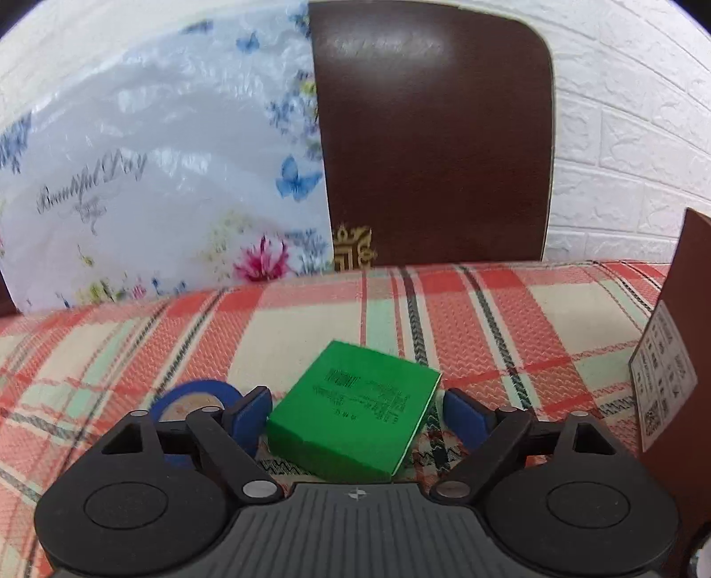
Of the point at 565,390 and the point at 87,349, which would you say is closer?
the point at 565,390

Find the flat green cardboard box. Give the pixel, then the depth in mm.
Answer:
(355, 413), 128 mm

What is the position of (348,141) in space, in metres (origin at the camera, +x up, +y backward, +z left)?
(0.130, -0.225, 0.008)

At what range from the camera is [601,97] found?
213 mm

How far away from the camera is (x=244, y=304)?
0.230 m

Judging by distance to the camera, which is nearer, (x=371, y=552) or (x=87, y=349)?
(x=371, y=552)

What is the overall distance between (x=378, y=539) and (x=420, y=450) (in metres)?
0.091

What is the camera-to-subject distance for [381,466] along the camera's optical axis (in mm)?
108

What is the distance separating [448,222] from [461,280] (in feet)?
0.190

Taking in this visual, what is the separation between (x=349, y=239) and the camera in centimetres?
26.7

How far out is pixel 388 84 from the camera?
0.203 meters

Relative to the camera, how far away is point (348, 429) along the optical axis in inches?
4.80

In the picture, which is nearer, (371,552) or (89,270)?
(371,552)

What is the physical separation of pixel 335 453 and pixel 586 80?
0.378m

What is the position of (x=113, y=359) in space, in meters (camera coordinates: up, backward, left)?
(-0.032, -0.182, 0.171)

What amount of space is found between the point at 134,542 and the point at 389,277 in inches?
9.16

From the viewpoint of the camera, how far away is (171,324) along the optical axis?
0.215m

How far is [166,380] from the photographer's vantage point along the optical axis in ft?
0.547
